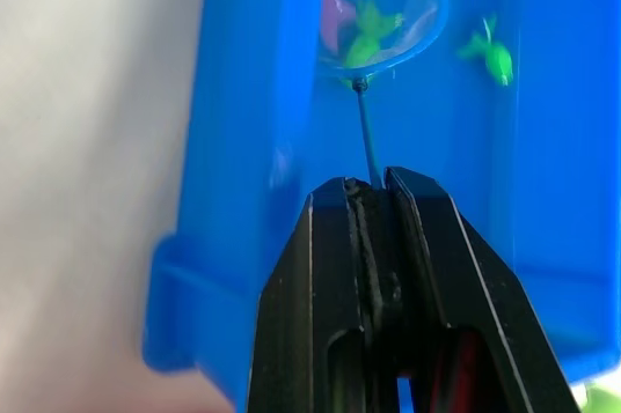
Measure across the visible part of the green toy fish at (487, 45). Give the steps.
True size ≈ 2.7 cm
Edges: (473, 33), (512, 65)
Apparent size = √((512 − 473)² + (65 − 33)²) = 50 px
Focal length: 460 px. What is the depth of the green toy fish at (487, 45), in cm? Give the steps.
Distance = focal length × true size / apparent size = 460 × 2.7 / 50 = 24.8 cm
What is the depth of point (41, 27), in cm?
12.8
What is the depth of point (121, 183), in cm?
14.1
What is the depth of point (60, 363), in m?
0.129
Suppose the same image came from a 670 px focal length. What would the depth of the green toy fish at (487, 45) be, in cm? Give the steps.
Distance = focal length × true size / apparent size = 670 × 2.7 / 50 = 36.2 cm
